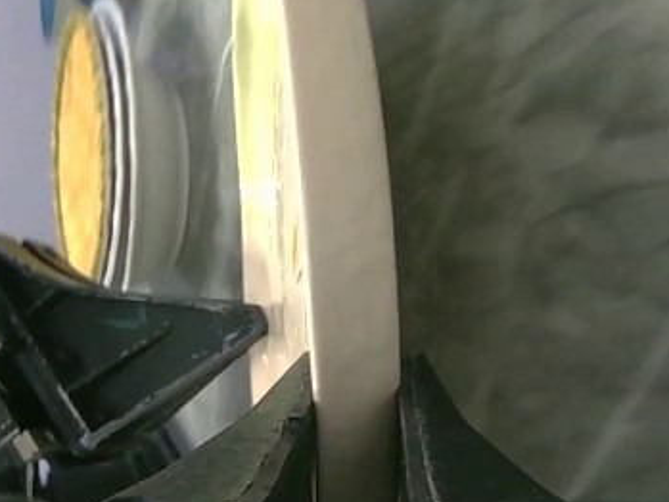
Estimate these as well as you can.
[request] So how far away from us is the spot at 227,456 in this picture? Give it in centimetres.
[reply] 9.2
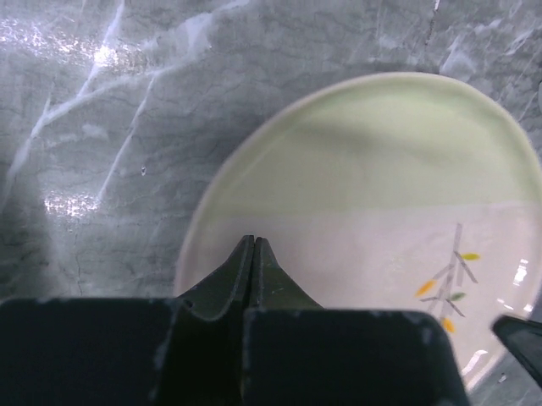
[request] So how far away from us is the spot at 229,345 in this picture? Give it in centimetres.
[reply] 5.2
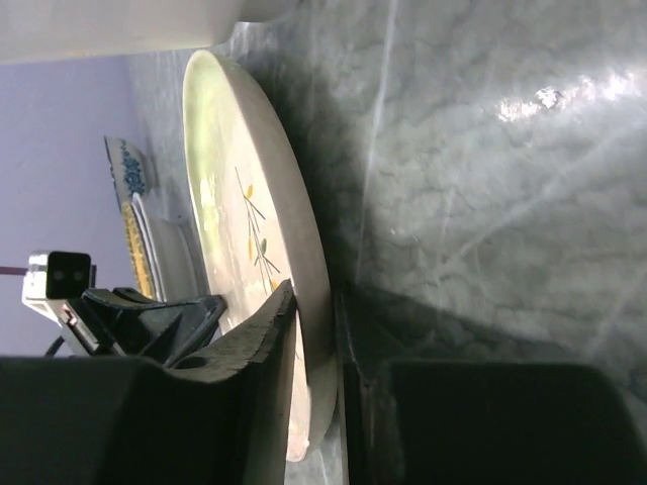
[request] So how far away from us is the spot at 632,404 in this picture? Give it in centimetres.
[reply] 6.9
